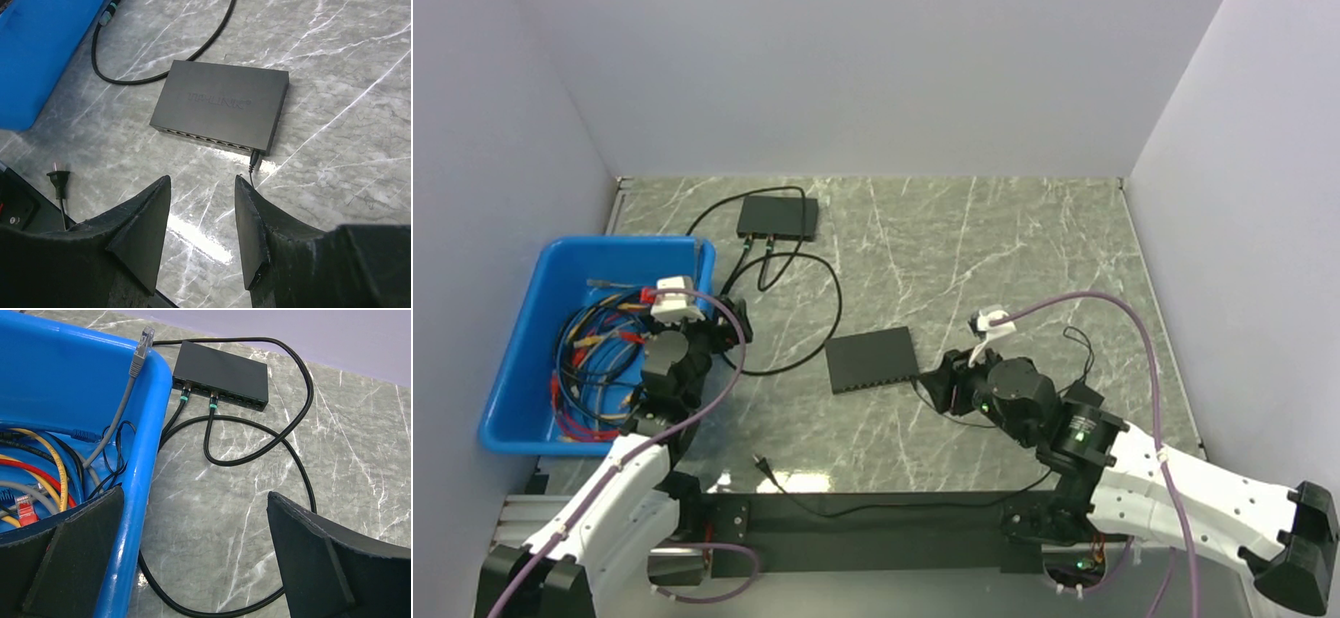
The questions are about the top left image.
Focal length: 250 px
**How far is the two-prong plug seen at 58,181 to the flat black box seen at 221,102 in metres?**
approximately 0.267 m

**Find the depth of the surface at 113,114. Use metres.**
approximately 0.394 m

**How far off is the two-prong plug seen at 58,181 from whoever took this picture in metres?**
approximately 0.371 m

